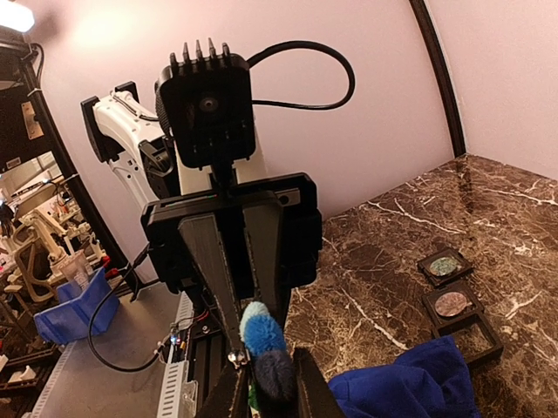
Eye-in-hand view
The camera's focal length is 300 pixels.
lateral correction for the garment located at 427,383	right
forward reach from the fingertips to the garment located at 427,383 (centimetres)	7.0
